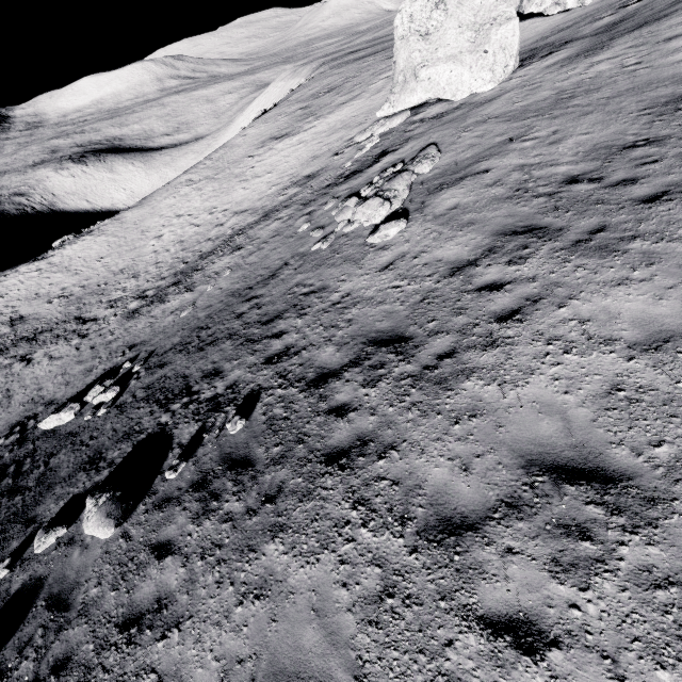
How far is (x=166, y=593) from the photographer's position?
560 centimetres

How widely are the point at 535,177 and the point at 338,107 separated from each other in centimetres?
2932

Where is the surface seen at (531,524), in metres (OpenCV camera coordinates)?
(2.30, 2.22, 4.12)

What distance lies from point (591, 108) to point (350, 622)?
1511 cm

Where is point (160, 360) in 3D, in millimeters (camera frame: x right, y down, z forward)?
(-7316, 799, 13812)

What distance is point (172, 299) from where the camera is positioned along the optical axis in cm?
2020

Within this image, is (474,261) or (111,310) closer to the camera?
(474,261)

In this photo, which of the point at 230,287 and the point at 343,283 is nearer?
the point at 343,283

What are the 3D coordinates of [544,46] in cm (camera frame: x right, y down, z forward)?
(1081, -1569, 1816)

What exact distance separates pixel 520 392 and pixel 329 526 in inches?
142

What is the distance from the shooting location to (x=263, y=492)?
622cm

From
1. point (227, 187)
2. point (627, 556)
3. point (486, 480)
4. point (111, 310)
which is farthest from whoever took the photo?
point (227, 187)

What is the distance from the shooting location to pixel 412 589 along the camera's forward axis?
13.7 feet

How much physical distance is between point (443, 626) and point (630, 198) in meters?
8.83

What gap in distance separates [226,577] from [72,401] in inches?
512

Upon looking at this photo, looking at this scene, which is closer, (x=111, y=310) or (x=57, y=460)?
(x=57, y=460)

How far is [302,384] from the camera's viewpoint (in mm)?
8039

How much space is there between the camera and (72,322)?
2648cm

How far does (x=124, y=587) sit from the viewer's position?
19.6 feet

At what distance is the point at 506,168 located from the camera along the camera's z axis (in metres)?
10.5

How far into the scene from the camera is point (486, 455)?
492 centimetres

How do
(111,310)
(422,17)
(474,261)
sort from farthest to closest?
(111,310) → (422,17) → (474,261)

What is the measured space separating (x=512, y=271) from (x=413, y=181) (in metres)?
7.75
